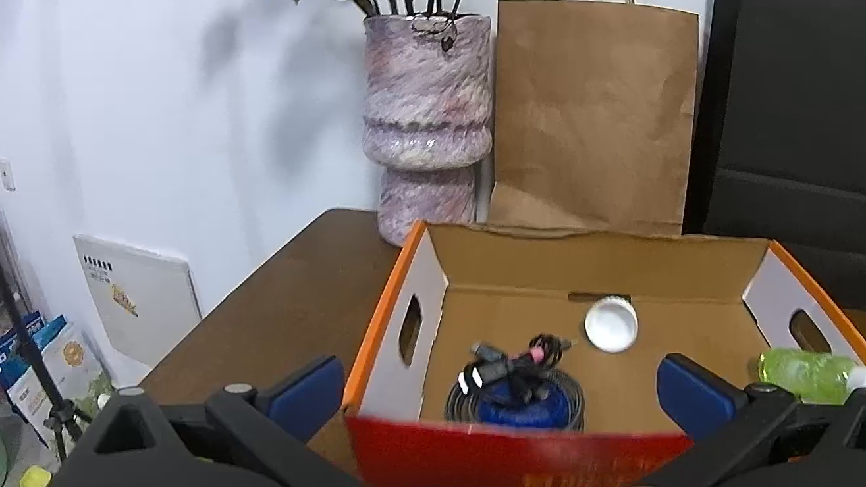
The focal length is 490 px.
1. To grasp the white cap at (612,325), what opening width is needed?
Around 4.2 cm
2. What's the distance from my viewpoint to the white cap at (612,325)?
Around 37.5 cm
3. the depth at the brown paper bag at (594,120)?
Around 47.1 cm
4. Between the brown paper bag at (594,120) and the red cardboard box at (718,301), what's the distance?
Around 21.7 cm
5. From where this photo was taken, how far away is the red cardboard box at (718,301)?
Around 44.4 cm
